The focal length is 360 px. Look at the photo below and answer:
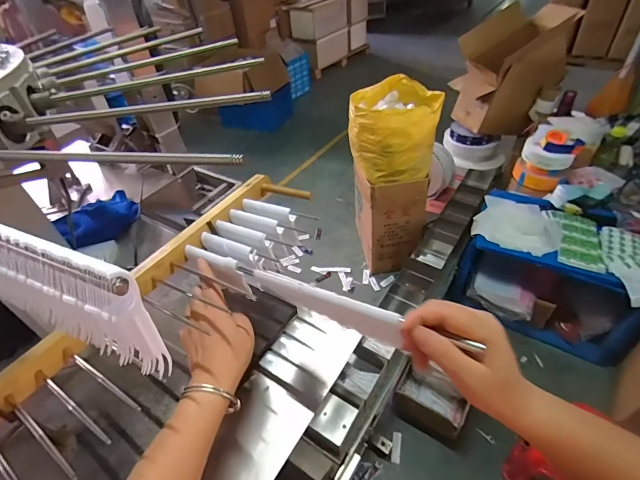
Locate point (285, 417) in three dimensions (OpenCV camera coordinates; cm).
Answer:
(-4.1, 20.9, 42.0)

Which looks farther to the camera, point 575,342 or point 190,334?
point 575,342

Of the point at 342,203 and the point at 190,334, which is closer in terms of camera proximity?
the point at 190,334

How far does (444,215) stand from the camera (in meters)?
1.68

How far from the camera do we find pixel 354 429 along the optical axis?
3.474 feet

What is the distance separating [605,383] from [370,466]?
98.7cm

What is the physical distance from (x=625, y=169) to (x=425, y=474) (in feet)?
5.46

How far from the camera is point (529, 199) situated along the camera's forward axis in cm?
163.8

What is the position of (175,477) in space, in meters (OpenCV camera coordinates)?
(-0.121, 0.200, 0.300)

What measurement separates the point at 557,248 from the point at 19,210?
1571 mm

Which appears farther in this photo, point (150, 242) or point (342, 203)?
point (342, 203)

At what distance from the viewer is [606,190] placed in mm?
1610

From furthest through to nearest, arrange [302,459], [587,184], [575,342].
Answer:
[587,184] → [575,342] → [302,459]

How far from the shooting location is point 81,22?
841 mm

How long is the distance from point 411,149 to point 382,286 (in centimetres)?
71.2

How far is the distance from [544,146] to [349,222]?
3.705ft

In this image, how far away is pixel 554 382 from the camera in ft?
4.87

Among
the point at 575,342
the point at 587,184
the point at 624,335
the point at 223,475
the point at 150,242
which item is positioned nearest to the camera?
the point at 223,475

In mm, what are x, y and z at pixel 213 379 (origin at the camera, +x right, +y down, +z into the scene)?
(-110, 144, 368)

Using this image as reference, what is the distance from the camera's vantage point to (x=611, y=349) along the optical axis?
54.16 inches

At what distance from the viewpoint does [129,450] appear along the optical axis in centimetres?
39.3

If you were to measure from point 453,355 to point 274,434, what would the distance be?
9.50 inches

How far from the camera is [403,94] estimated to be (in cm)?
160.1
